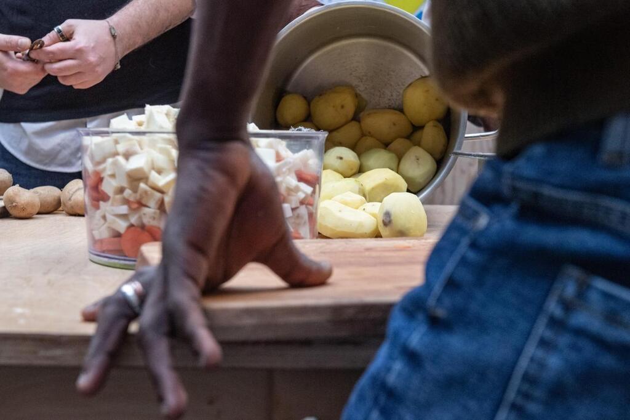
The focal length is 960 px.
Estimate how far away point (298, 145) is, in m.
1.071
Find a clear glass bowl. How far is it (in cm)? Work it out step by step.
Position in the image: (152, 181)
Edge pixels: (86, 197), (320, 168)
Size in pixels = sqrt((320 - 86)^2 + (197 - 168)^2) = 236 px
Physical size: about 24.6 cm
Depth = focal length * physical size / size in pixels = 960 * 24.6 / 236 = 100.1 cm
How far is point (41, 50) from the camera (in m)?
1.401
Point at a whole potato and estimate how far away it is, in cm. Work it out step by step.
Position in the image: (386, 125)
Edge pixels: (361, 121), (413, 129)
Size in pixels = sqrt((413 - 361)^2 + (129 - 121)^2) = 53 px
Physical size: about 7.9 cm
Depth = focal length * physical size / size in pixels = 960 * 7.9 / 53 = 143.1 cm
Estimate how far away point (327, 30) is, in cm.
149.7
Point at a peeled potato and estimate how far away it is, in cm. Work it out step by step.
Position in the image: (344, 221)
Edge pixels: (318, 215), (378, 230)
Size in pixels = sqrt((378 - 318)^2 + (230 - 215)^2) = 62 px
Physical size: about 7.4 cm
Depth = focal length * physical size / size in pixels = 960 * 7.4 / 62 = 114.6 cm
